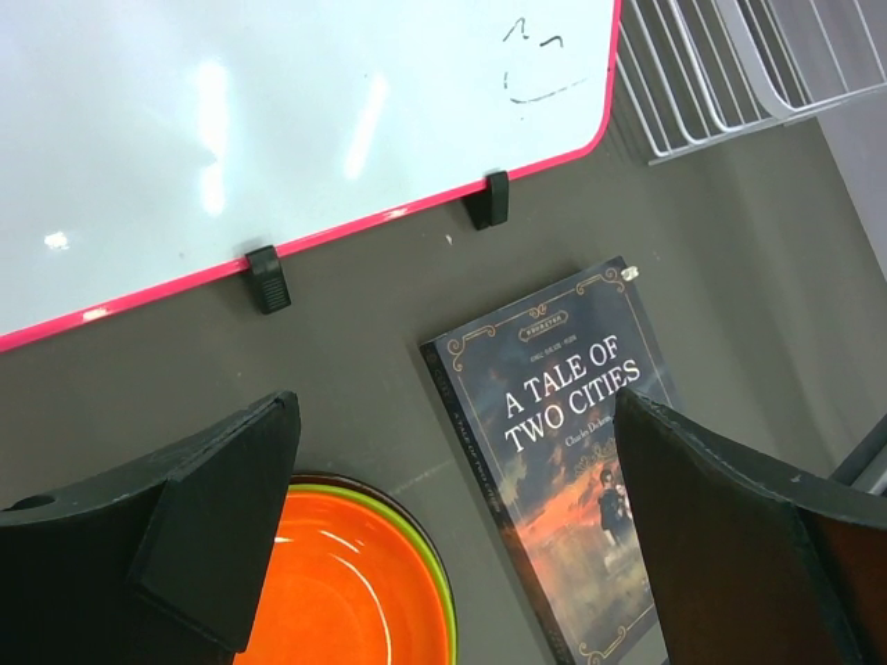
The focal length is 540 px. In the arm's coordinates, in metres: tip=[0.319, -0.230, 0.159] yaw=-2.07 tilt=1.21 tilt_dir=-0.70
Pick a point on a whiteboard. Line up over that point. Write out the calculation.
Whiteboard: pixel (277, 125)
Spot straight below the gripper: (322, 444)
Error right in the picture ≈ -0.045 m
Error up in the picture ≈ 0.125 m
Picture right, in the arm's axes = (cos(yaw), sin(yaw)) = (cos(-2.07), sin(-2.07)) = (-0.479, -0.878)
Picture up, in the arm's axes = (-sin(yaw), cos(yaw)) = (0.878, -0.479)
Move = error right × picture right + error up × picture up = -0.045 × (-0.479, -0.878) + 0.125 × (0.878, -0.479) = (0.131, -0.020) m
New position = tip + move = (0.319, -0.230) + (0.131, -0.020) = (0.450, -0.250) m
Length of the move = √(0.131² + (-0.020)²) = 0.133 m
Lined up to begin with (within 0.02 m)? 0.133 ≥ 0.02, so no
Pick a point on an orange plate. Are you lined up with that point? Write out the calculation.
Orange plate: pixel (347, 582)
Spot straight below the gripper: (322, 444)
Error right in the picture ≈ 0.011 m
Error up in the picture ≈ -0.062 m
Picture right, in the arm's axes = (cos(yaw), sin(yaw)) = (cos(-2.07), sin(-2.07)) = (-0.479, -0.878)
Picture up, in the arm's axes = (-sin(yaw), cos(yaw)) = (0.878, -0.479)
Move = error right × picture right + error up × picture up = 0.011 × (-0.479, -0.878) + (-0.062) × (0.878, -0.479) = (-0.060, 0.020) m
New position = tip + move = (0.319, -0.230) + (-0.060, 0.020) = (0.259, -0.210) m
Length of the move = √((-0.060)² + 0.020²) = 0.063 m
Lined up (within 0.02 m)? 0.063 ≥ 0.02, so no
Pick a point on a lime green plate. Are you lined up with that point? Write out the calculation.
Lime green plate: pixel (446, 610)
Spot straight below the gripper: (322, 444)
Error right in the picture ≈ 0.059 m
Error up in the picture ≈ -0.076 m
Picture right, in the arm's axes = (cos(yaw), sin(yaw)) = (cos(-2.07), sin(-2.07)) = (-0.479, -0.878)
Picture up, in the arm's axes = (-sin(yaw), cos(yaw)) = (0.878, -0.479)
Move = error right × picture right + error up × picture up = 0.059 × (-0.479, -0.878) + (-0.076) × (0.878, -0.479) = (-0.095, -0.015) m
New position = tip + move = (0.319, -0.230) + (-0.095, -0.015) = (0.224, -0.245) m
Length of the move = √((-0.095)² + (-0.015)²) = 0.096 m
Lined up (within 0.02 m)? 0.096 ≥ 0.02, so no
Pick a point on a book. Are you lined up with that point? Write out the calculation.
Book: pixel (570, 457)
Spot straight below the gripper: (322, 444)
Error right in the picture ≈ 0.141 m
Error up in the picture ≈ -0.003 m
Picture right, in the arm's axes = (cos(yaw), sin(yaw)) = (cos(-2.07), sin(-2.07)) = (-0.479, -0.878)
Picture up, in the arm's axes = (-sin(yaw), cos(yaw)) = (0.878, -0.479)
Move = error right × picture right + error up × picture up = 0.141 × (-0.479, -0.878) + (-0.003) × (0.878, -0.479) = (-0.070, -0.122) m
New position = tip + move = (0.319, -0.230) + (-0.070, -0.122) = (0.249, -0.352) m
Length of the move = √((-0.070)² + (-0.122)²) = 0.141 m
Lined up (within 0.02 m)? 0.141 ≥ 0.02, so no
